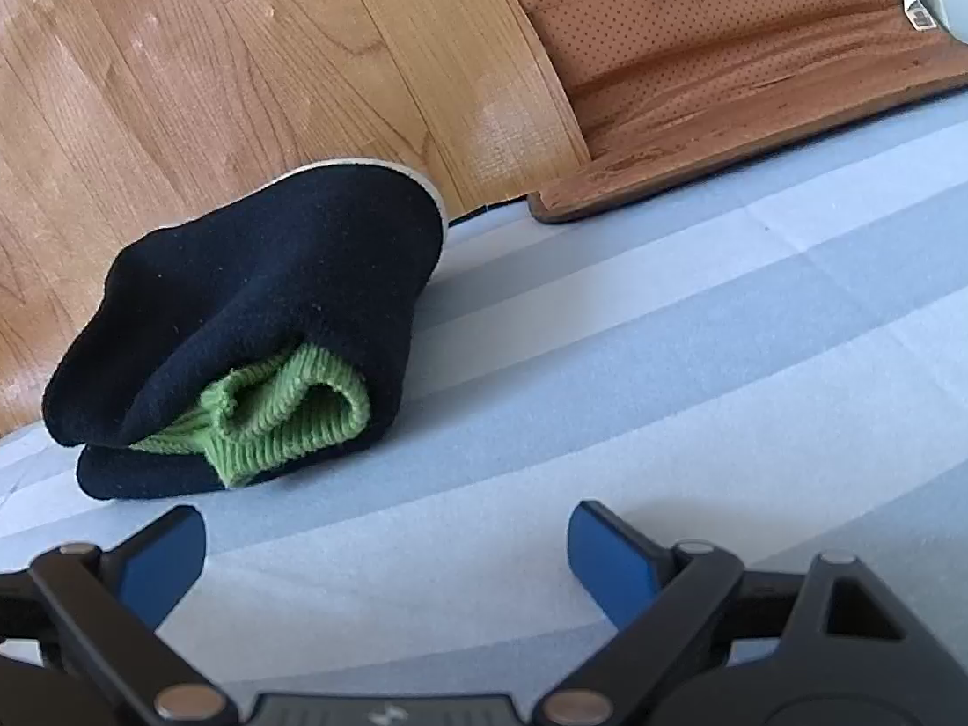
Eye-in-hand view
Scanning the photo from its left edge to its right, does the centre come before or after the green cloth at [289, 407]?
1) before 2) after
2)
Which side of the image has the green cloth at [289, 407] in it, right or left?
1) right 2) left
2)
